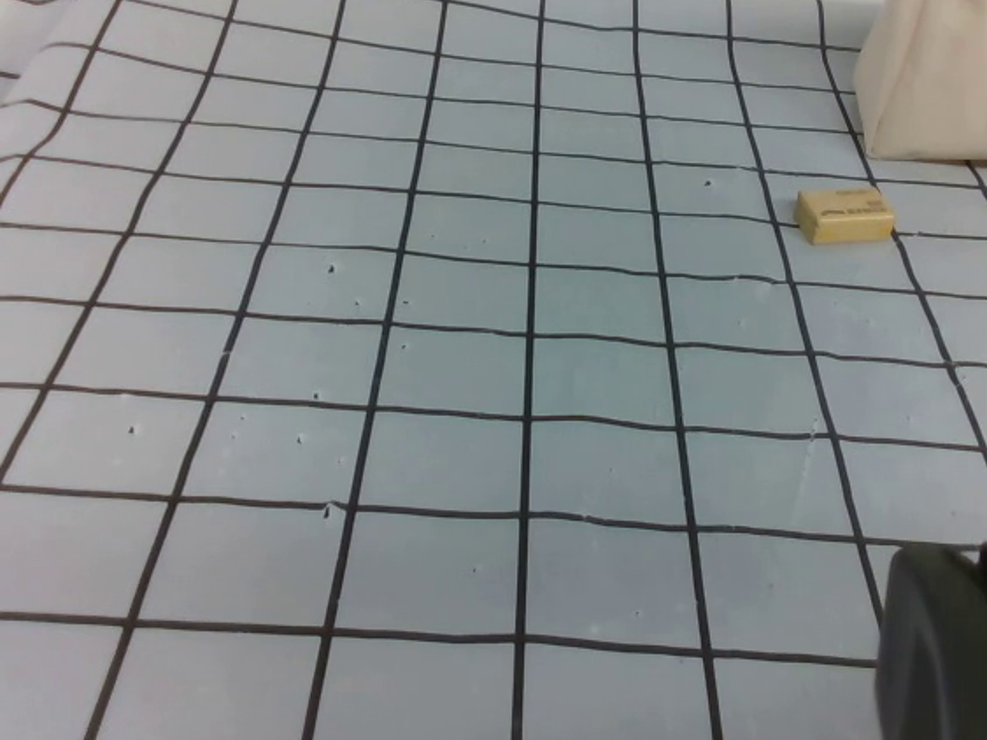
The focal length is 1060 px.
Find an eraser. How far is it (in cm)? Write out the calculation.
Pixel: (845, 213)
Opposite edges: (795, 218), (893, 214)
Size in the image = sqrt((893 - 795)^2 + (218 - 214)^2) = 98 px
True size ≈ 3.7 cm
Distance from the camera = focal length * true size / size in the image = 1060 * 3.7 / 98 = 40.0 cm
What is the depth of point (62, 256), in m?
0.364
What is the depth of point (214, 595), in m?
0.272
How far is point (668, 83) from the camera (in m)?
0.501
